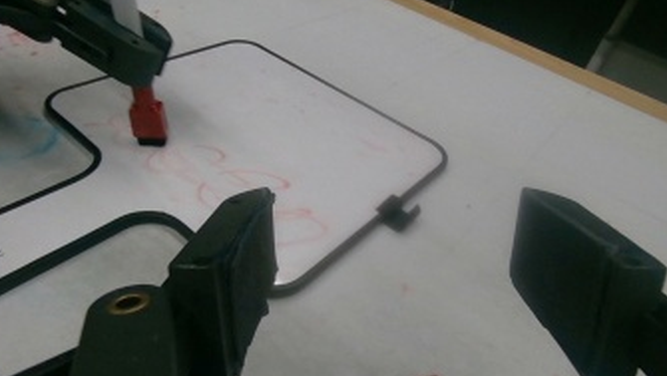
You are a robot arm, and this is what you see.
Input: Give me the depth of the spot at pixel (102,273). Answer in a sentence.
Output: The camera's distance to the spot at pixel (102,273) comes out to 18.5 cm.
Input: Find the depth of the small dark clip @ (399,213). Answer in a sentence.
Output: The scene depth at the small dark clip @ (399,213) is 23.1 cm.
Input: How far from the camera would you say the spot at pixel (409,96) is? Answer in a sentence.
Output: From where the picture was taken, the spot at pixel (409,96) is about 33.5 cm away.
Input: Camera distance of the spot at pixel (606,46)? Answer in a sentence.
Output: The scene depth at the spot at pixel (606,46) is 140.0 cm.
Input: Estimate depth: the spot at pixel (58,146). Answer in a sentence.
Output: In this image, the depth of the spot at pixel (58,146) is roughly 24.3 cm.
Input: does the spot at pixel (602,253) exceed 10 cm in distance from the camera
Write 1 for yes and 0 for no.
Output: 0
